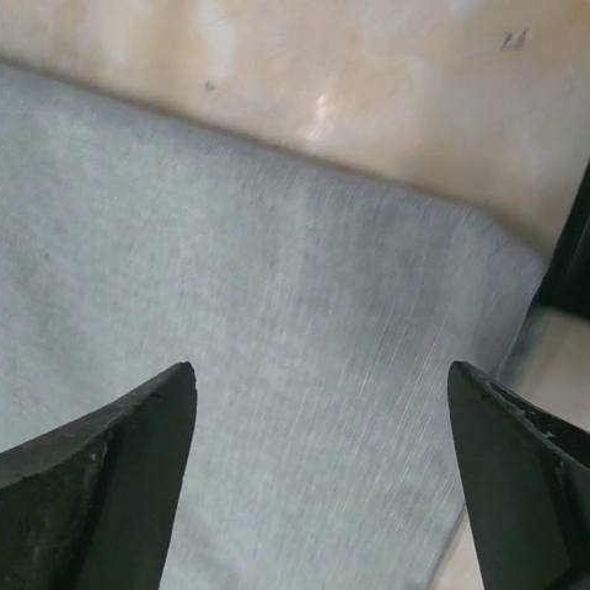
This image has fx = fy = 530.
Query: What's the horizontal offset of the grey-green cloth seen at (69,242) from the tool tip in this view, in centimetres?
Result: 11.6 left
Query: remaining TCP advance to the grey-green cloth, in centimetres? Digits only.
Result: 9.3
